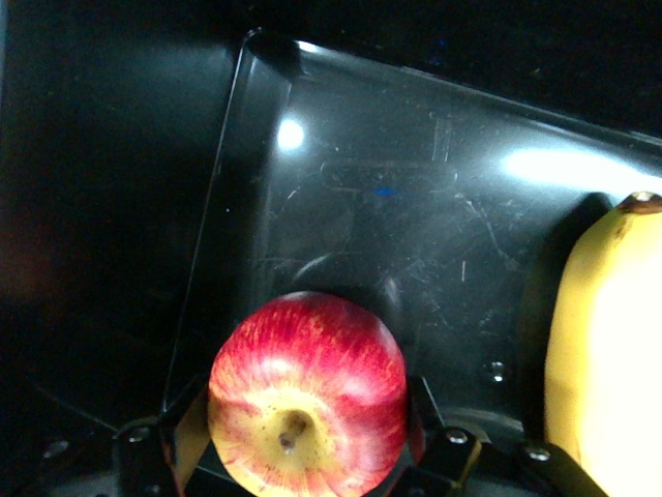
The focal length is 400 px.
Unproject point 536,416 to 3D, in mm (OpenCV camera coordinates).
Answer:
(92, 75, 182)

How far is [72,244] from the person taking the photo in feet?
0.384

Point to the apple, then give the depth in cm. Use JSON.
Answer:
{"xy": [308, 398], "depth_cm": 12.3}

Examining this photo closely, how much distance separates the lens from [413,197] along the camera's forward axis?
172 millimetres

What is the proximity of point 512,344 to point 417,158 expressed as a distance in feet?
0.301

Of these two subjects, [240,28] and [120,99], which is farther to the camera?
[240,28]

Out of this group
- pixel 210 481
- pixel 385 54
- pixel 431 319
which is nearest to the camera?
pixel 385 54

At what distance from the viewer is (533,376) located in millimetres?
178

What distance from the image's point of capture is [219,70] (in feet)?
0.530

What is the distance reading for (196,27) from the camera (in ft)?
0.451

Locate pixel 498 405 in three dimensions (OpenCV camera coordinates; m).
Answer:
(0.075, 0.070, 0.183)

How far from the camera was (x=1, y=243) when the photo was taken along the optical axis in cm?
9.6

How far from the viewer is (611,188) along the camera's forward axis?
0.159 m

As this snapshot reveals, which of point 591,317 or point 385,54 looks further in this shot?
point 385,54

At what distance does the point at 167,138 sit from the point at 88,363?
0.281 ft

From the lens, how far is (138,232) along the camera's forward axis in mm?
146

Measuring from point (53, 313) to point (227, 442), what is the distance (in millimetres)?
67

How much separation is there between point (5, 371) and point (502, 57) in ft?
0.571
